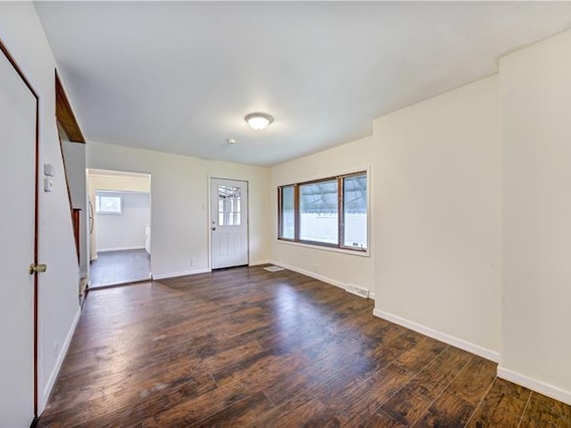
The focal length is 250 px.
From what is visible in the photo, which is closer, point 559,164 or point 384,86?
point 559,164

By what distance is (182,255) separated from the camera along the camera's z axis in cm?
475

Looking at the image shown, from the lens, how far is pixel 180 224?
472 cm

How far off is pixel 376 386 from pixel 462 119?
2.34 m

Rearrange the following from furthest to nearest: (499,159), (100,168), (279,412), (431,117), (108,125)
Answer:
(100,168), (108,125), (431,117), (499,159), (279,412)

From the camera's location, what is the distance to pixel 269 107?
2652 mm

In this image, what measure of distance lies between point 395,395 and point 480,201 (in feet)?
5.54

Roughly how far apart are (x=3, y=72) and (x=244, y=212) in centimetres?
462

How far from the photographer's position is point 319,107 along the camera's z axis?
269cm

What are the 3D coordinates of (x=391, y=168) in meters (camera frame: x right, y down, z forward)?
(1.18, -0.51, 2.81)

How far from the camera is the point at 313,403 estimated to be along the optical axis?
159 centimetres

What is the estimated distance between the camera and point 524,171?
1803 mm

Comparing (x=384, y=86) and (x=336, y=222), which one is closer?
(x=384, y=86)

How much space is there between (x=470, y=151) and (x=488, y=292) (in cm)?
122

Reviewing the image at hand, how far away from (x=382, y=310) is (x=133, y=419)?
98.1 inches

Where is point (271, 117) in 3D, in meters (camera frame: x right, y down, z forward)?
(-0.17, -1.14, 2.91)

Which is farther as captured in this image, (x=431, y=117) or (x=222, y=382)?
(x=431, y=117)

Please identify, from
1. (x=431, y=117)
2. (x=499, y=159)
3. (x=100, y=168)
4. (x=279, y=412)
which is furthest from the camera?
(x=100, y=168)

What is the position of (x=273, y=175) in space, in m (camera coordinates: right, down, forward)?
(-0.29, -0.91, 5.82)

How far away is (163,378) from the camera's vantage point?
1.79 metres

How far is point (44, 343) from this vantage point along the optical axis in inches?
60.7

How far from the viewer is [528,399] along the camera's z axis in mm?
1690

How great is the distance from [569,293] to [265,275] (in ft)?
12.7
